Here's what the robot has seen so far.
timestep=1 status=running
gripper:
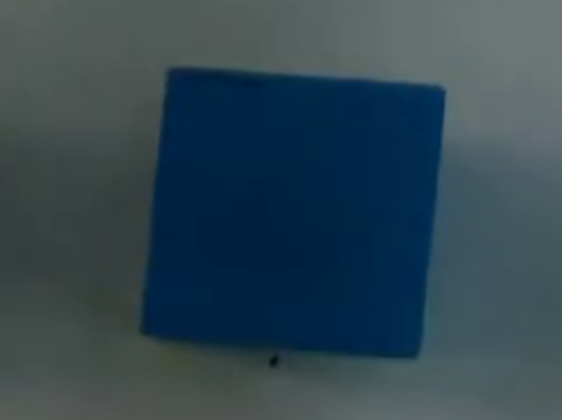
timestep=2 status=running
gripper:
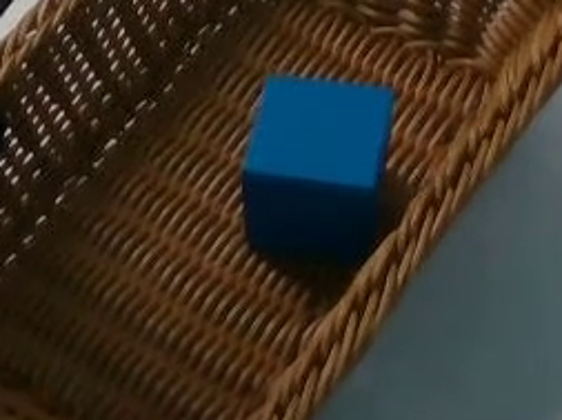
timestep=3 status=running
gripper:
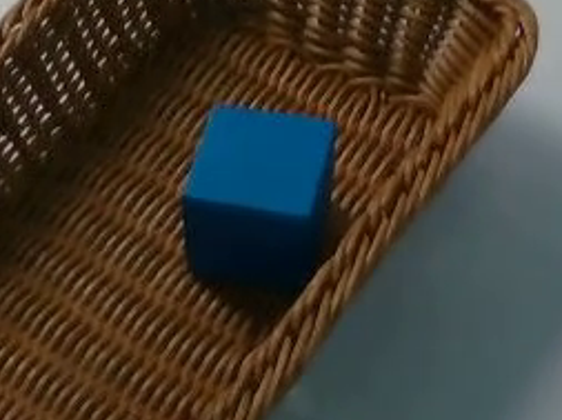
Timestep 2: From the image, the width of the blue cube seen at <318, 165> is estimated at 0.05 m.
